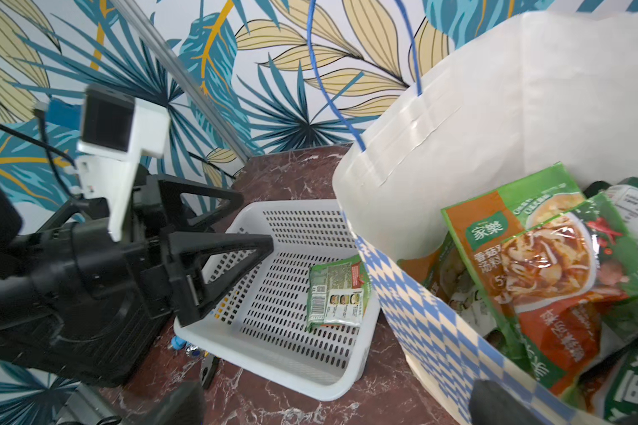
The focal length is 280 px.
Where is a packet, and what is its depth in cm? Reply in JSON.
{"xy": [340, 288], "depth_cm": 49.3}
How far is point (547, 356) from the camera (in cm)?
22.3
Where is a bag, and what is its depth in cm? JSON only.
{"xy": [615, 95], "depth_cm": 24.9}
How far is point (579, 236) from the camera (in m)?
0.250
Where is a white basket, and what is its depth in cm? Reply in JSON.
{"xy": [253, 332], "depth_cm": 52.9}
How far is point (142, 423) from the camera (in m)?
0.074
